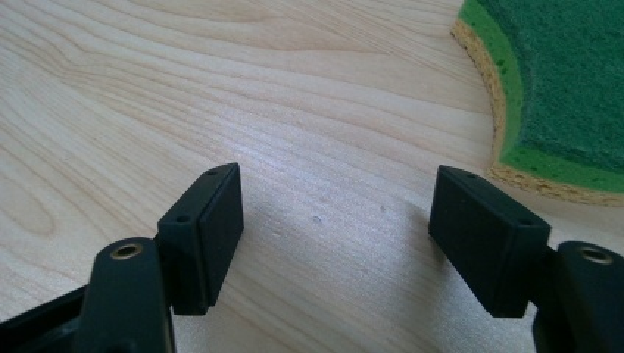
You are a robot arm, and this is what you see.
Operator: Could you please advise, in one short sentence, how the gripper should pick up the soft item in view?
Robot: Close the jaws gently on its opposite edges, since it is soft and will compress.
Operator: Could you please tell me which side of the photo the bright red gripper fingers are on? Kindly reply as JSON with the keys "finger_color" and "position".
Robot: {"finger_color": "black, not bright red", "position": "one at the lower left and one at the lower right"}
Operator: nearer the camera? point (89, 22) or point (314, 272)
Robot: Point (314, 272)
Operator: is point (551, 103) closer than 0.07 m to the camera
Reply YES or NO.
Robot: NO
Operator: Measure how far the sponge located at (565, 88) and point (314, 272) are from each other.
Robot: Around 0.101 m
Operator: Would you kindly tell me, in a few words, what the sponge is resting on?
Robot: A light wood-grain surface.
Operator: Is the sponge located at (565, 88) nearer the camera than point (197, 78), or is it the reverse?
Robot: The sponge located at (565, 88)
